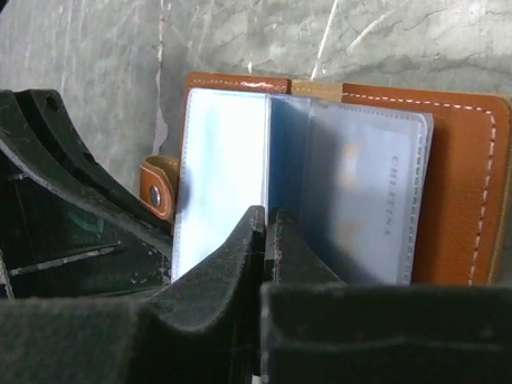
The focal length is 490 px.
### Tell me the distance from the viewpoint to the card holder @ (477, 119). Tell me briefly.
10.7 centimetres or so.

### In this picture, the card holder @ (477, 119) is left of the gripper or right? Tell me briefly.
My answer: right.

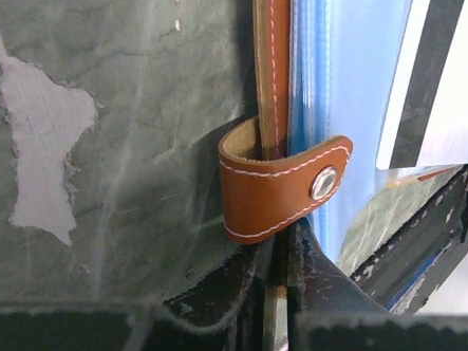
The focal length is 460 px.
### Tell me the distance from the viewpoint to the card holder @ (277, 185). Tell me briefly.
10.6 centimetres or so.

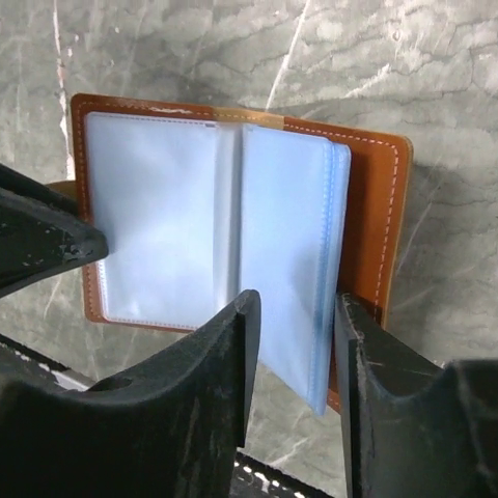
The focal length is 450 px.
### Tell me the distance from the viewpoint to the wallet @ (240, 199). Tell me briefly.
18.2 centimetres or so.

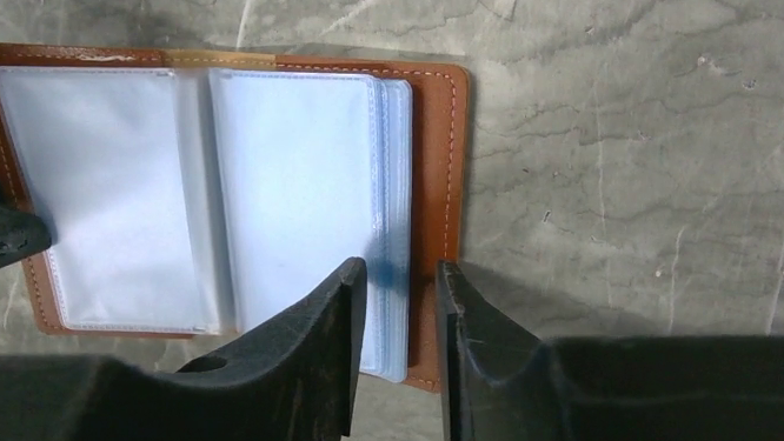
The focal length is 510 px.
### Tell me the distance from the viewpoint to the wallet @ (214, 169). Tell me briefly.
16.4 centimetres or so.

